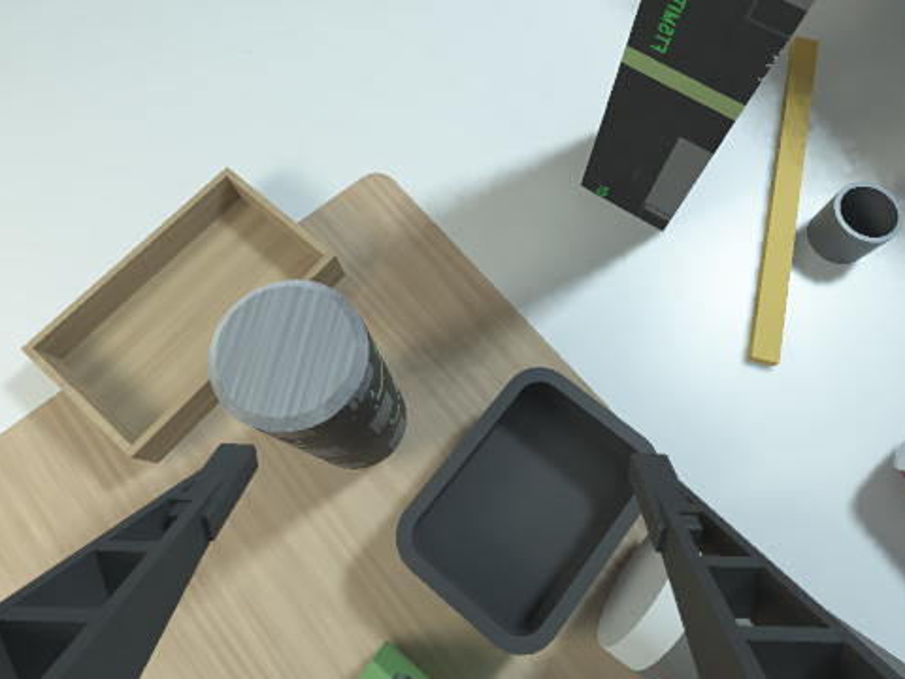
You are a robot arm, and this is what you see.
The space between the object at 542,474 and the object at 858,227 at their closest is 6.7 in.
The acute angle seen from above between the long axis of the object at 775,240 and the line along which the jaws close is 76°.
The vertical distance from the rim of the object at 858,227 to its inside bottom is 1.1 in.
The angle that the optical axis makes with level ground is 72°.
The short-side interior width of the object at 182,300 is 3.0 in.
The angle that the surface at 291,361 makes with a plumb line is 90°.
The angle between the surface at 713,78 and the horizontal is 90°.
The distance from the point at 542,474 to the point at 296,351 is 6.3 in.
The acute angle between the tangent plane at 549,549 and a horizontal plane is 0°.
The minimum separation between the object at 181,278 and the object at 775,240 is 9.3 in.
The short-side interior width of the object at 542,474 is 2.8 in.
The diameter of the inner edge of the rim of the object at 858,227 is 1.3 in.
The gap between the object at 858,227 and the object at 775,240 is 0.4 in.
